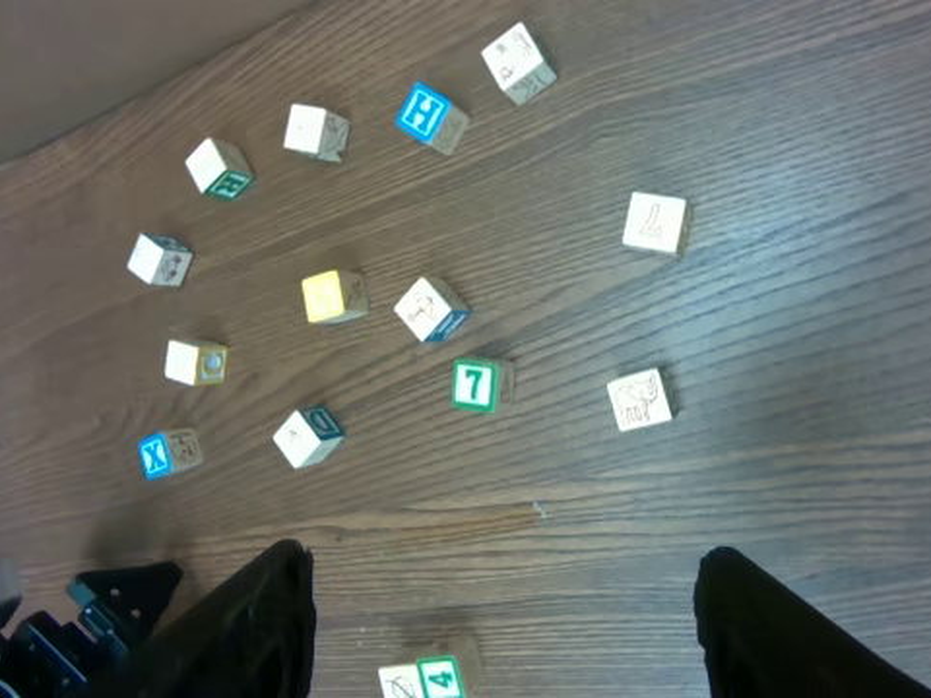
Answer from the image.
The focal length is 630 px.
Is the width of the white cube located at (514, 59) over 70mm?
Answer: no
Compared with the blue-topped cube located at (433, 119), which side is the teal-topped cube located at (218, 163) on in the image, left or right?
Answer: left
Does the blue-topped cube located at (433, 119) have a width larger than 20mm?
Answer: yes
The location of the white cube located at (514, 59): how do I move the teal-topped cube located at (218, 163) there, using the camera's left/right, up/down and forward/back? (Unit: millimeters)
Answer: 217mm right / 37mm up / 84mm back
